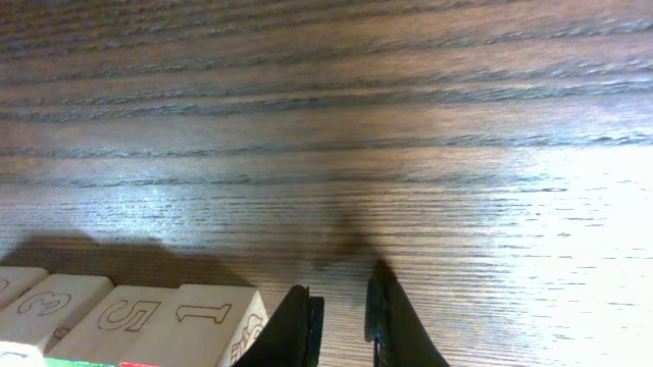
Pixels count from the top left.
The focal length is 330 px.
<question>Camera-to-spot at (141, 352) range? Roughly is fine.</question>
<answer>91 mm, roughly.</answer>
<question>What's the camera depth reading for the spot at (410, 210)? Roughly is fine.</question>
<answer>That's 84 mm.</answer>
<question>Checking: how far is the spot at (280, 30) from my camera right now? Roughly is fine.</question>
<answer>Close to 71 mm.</answer>
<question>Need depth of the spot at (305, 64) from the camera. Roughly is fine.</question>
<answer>The spot at (305, 64) sits about 73 mm away.</answer>
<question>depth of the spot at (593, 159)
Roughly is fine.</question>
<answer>Roughly 69 mm.</answer>
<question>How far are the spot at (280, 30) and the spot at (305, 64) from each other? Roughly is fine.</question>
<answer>About 9 mm, straight-line.</answer>
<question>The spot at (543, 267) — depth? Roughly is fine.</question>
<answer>Approximately 83 mm.</answer>
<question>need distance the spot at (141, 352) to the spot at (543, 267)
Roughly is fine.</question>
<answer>About 109 mm.</answer>
